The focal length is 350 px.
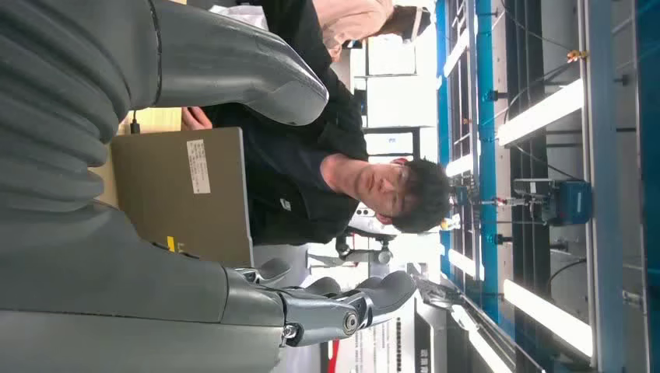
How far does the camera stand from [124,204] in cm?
56.4

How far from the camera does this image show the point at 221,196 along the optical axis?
500mm

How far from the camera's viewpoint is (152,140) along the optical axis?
20.24 inches

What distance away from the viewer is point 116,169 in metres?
0.55

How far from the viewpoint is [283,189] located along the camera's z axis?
923mm

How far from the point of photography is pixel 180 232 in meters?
0.54

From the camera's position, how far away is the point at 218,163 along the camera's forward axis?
48.5cm
